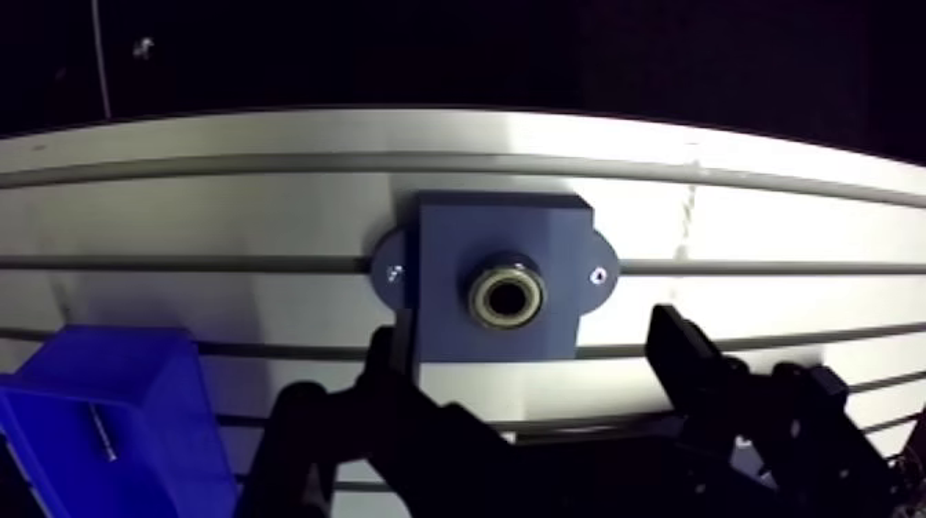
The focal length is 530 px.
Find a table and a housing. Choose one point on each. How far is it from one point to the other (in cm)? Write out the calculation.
Table: at (207, 207), depth ~ 23.6 cm
Housing: at (448, 234), depth ~ 22.2 cm
Gap in the image plane ~ 11.7 cm
Depth gap = 23.6 - 22.2 = 1.4 cm
Total distance = sqrt(gap in the image plane**2 + depth gap**2) = sqrt(11.7**2 + 1.4**2) = 11.8 cm
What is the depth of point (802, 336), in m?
0.287
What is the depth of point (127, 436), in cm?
28.5
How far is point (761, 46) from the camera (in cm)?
104.0
